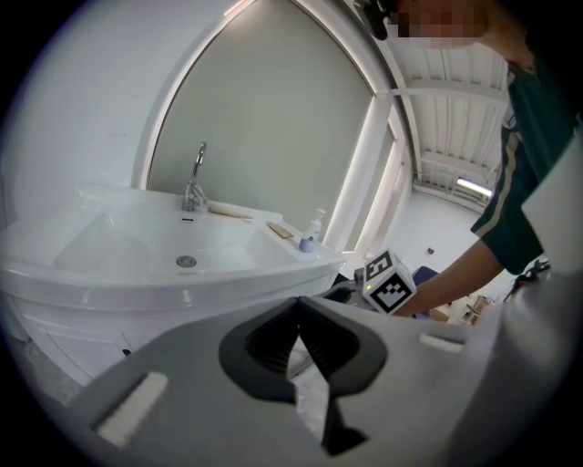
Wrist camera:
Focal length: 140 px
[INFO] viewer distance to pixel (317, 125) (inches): 34.9
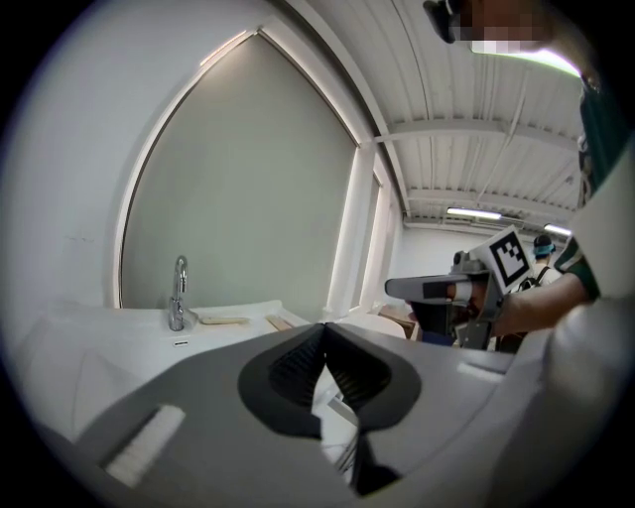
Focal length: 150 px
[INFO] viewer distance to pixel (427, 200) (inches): 108.1
